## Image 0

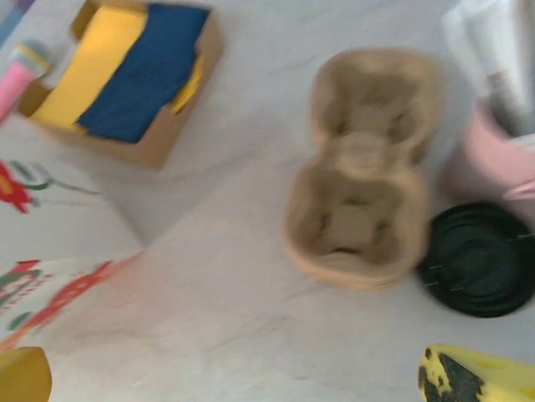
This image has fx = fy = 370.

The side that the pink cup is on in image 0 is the right.
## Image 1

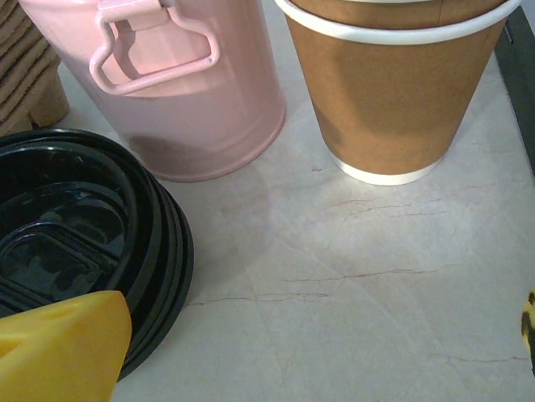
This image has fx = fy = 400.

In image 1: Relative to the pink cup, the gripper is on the right.
